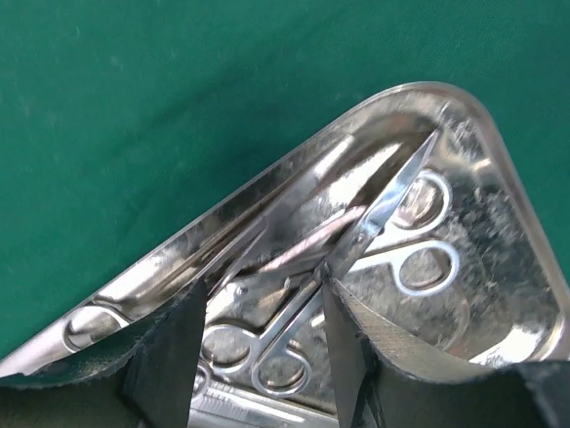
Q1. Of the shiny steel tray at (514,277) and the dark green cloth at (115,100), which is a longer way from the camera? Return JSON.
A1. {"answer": "shiny steel tray"}

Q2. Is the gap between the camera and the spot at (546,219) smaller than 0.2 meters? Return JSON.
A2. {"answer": true}

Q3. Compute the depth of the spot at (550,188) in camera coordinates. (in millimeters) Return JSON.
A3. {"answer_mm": 151}

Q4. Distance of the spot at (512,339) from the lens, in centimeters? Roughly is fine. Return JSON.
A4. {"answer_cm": 18}

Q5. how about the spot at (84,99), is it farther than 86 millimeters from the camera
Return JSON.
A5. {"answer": true}

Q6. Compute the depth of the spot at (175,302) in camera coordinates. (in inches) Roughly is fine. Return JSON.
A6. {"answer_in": 5}

